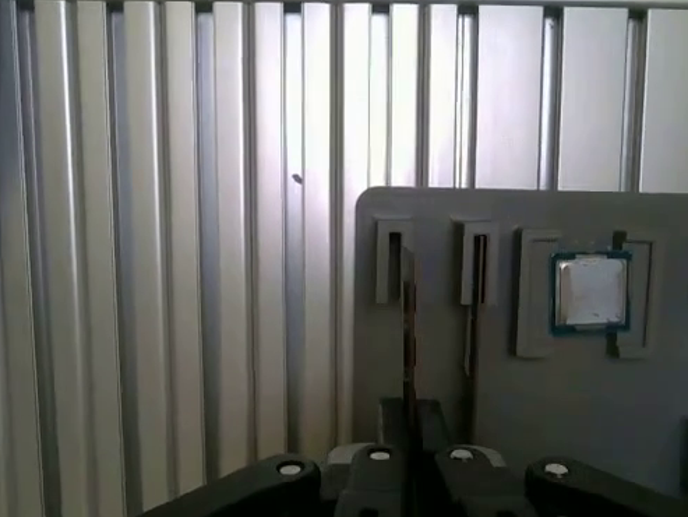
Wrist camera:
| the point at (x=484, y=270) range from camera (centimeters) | 23.1 |
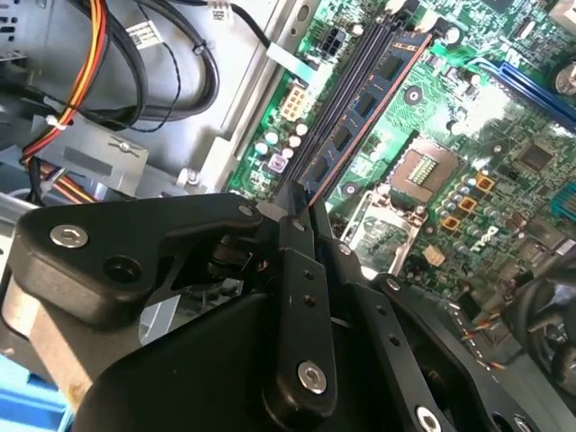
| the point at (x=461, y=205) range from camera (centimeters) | 26.2 |
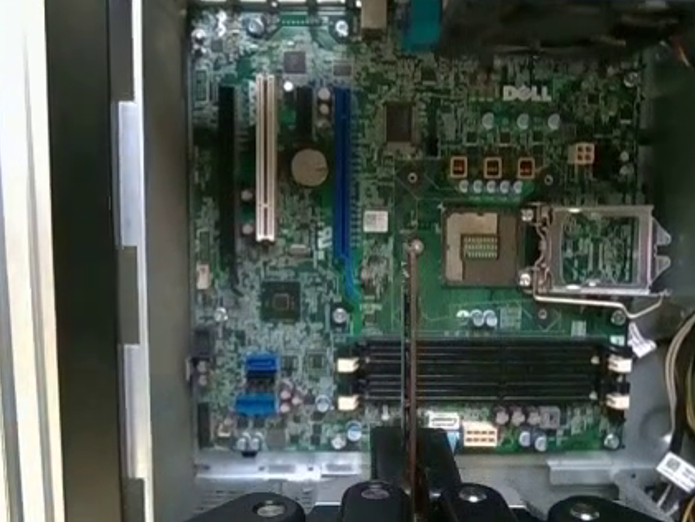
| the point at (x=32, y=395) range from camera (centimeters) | 38.1 |
